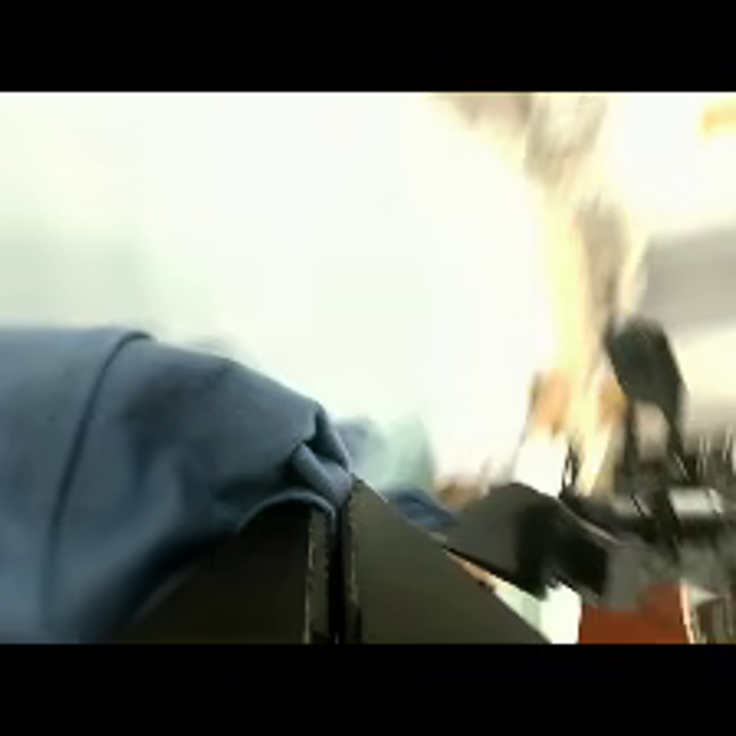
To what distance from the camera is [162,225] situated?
20.17 inches

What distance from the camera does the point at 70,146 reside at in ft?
1.435

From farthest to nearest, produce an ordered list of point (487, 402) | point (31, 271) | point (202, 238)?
point (487, 402), point (202, 238), point (31, 271)

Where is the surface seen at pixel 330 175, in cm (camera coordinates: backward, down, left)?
(-77.8, -20.2, 1.3)

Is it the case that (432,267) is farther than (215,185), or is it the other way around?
(432,267)

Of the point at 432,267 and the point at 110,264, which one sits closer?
the point at 110,264

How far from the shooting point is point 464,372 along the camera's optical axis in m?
1.053

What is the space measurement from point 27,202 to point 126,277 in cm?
8.3

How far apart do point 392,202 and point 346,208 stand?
118mm

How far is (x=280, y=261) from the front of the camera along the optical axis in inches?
26.12

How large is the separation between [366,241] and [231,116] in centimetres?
26.4

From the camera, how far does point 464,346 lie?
41.96 inches

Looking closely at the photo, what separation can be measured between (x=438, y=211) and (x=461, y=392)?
9.37 inches

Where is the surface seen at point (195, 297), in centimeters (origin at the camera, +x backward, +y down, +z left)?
(-54.2, -5.7, 10.1)

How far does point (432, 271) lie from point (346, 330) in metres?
0.272

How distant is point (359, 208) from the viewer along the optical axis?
83.4 centimetres

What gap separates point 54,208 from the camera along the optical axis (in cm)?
42.3

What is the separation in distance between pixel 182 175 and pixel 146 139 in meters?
0.042

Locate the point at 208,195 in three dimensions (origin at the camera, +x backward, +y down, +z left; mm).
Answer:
(-570, -134, 97)

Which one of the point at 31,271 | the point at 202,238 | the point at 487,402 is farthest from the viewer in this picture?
the point at 487,402

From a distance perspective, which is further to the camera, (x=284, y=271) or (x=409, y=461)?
(x=409, y=461)

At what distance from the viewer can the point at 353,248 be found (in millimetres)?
809

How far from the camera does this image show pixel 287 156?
701mm
